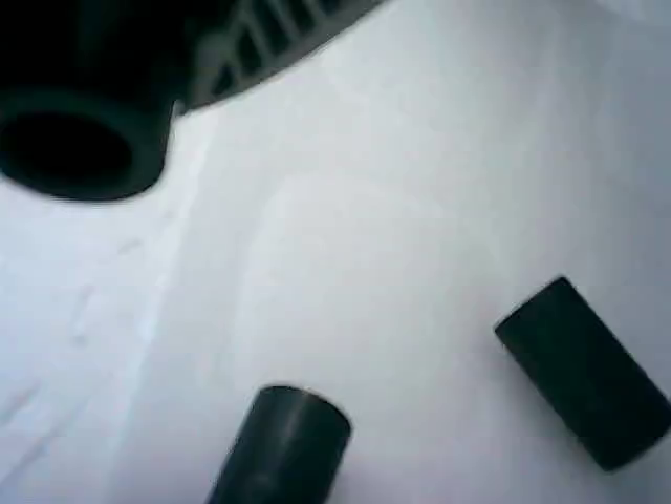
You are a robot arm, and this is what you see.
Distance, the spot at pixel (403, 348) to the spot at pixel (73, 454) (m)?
0.067m.
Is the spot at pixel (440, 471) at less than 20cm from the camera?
Yes.
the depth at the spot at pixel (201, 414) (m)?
0.093m.
